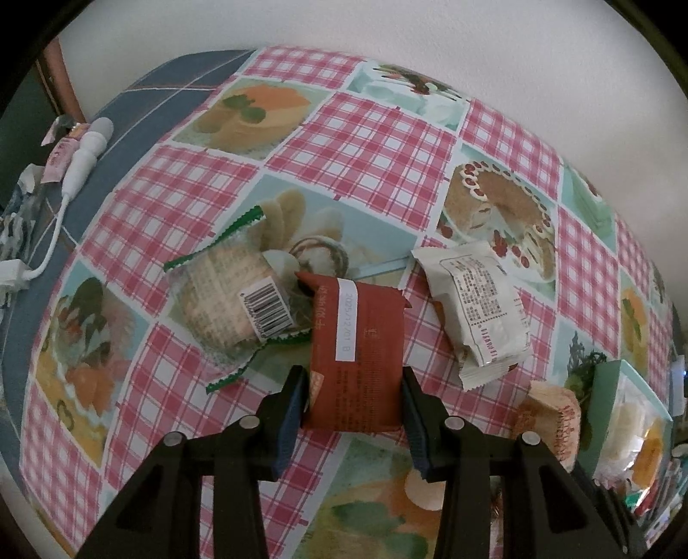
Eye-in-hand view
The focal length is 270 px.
Seen from the camera, the spot at pixel (452, 176) lies at a depth of 0.184 meters.
The actual distance between the spot at pixel (335, 301) and the spot at pixel (361, 375) is close to 0.033 meters.
Between the spot at pixel (167, 258) and the spot at pixel (410, 486), the one lying at greater depth is the spot at pixel (167, 258).
